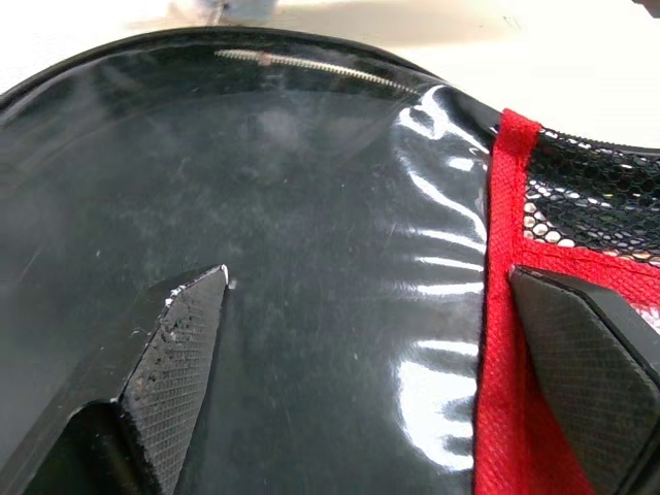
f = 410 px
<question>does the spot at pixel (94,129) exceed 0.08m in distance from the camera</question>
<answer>yes</answer>
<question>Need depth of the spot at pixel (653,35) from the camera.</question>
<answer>20cm</answer>
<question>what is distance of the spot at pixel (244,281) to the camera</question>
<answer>10cm</answer>
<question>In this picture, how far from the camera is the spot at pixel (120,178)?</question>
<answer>12cm</answer>
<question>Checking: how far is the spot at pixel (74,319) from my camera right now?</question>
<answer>10cm</answer>
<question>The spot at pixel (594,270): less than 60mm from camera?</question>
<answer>no</answer>
